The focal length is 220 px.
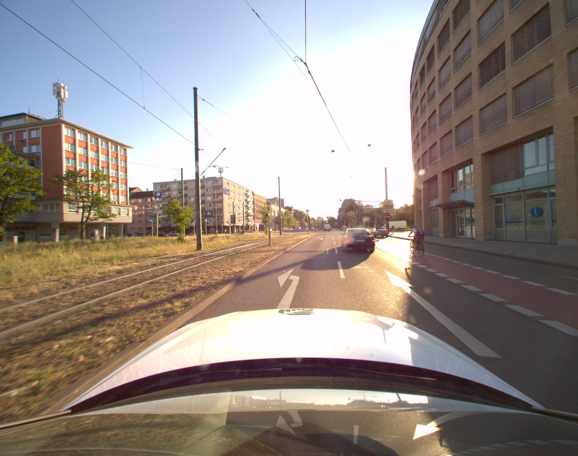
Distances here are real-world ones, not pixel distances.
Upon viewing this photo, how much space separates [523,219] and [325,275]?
16786 mm

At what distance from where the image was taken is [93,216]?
44566 millimetres

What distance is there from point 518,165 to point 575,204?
451 centimetres

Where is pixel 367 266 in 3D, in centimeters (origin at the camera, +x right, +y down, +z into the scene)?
(280, 149, 815)

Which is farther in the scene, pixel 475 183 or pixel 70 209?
pixel 70 209

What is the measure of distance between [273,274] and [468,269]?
6.80 metres

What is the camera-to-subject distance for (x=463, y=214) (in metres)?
20.5

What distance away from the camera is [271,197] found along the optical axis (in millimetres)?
16668

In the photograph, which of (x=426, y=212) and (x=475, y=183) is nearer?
(x=475, y=183)

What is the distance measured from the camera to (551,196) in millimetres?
13226

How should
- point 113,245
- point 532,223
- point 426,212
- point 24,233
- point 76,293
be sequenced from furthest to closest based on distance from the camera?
point 24,233, point 426,212, point 113,245, point 532,223, point 76,293

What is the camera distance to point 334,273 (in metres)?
6.98

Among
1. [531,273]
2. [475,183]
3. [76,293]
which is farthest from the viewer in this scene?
[475,183]

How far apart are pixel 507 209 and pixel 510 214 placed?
415 mm

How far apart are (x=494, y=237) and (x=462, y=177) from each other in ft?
23.5

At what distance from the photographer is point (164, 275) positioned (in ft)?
23.8

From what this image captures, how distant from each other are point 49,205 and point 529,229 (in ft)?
219

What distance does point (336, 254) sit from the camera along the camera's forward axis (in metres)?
11.8

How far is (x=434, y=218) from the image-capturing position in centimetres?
2661

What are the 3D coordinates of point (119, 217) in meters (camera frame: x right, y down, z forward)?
(-40.19, -2.08, 50.10)

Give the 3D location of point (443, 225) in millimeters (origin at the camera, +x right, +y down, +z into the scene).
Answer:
(15735, -112, 22550)

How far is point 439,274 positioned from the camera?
263 inches
